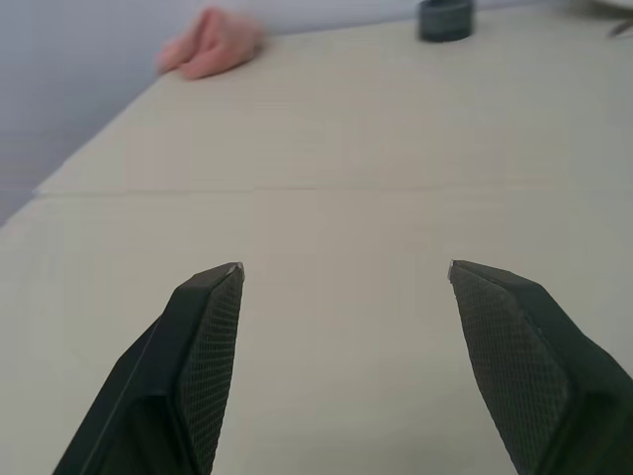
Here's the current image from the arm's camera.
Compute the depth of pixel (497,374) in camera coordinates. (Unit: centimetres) 7.6cm.
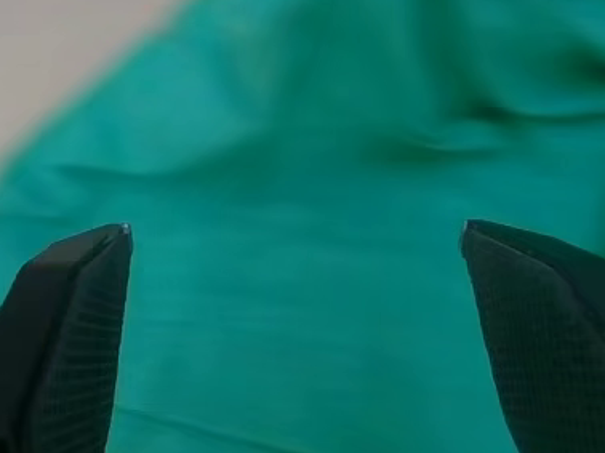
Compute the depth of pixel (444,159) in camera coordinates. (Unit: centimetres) 21.6cm.
